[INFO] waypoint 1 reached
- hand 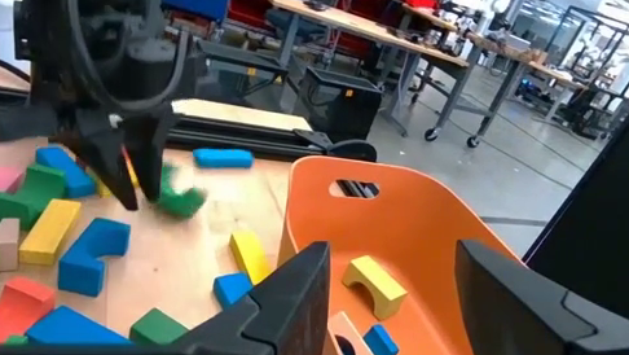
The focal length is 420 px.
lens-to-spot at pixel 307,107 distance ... 243.7 centimetres
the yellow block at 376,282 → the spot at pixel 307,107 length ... 209.9 centimetres
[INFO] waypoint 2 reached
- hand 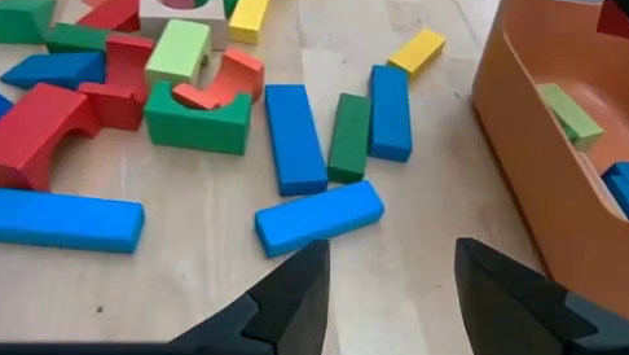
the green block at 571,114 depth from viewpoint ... 30.7 centimetres
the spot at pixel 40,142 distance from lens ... 23.0 centimetres
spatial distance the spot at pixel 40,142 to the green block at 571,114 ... 34.9 centimetres
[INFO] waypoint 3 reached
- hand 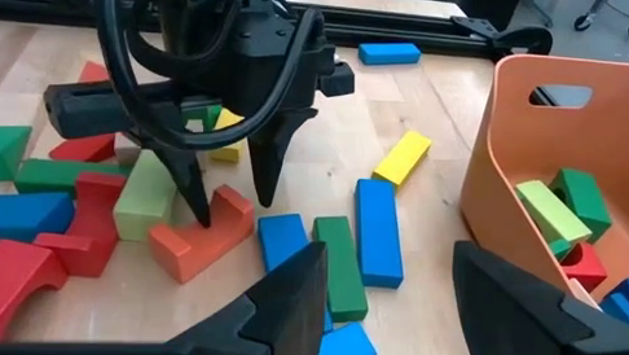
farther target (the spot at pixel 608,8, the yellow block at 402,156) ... The spot at pixel 608,8
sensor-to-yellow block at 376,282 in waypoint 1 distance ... 40.2 centimetres
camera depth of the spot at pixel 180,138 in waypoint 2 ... 26.9 centimetres
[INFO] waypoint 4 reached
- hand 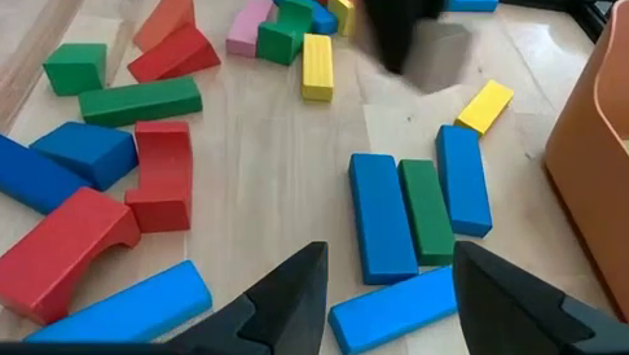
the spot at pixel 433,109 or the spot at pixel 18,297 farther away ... The spot at pixel 433,109
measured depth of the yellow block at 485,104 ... 33.4 centimetres
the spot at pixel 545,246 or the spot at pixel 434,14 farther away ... The spot at pixel 545,246
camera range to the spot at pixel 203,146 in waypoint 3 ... 18.5 centimetres
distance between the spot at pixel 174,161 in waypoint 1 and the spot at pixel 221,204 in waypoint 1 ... 9.8 centimetres
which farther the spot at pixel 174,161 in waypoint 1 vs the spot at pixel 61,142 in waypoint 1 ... The spot at pixel 174,161 in waypoint 1
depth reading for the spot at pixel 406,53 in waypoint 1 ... 353.3 centimetres
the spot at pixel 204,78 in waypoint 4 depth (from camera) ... 33.0 centimetres
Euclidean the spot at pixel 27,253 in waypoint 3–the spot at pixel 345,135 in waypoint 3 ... 25.0 centimetres
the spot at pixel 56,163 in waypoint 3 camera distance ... 30.0 centimetres
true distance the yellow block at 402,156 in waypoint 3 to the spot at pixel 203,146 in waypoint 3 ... 21.1 centimetres
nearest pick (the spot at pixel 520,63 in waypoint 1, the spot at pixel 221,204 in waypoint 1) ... The spot at pixel 221,204 in waypoint 1
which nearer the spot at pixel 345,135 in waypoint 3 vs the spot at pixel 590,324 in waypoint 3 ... The spot at pixel 590,324 in waypoint 3
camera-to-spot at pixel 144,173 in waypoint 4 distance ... 25.2 centimetres
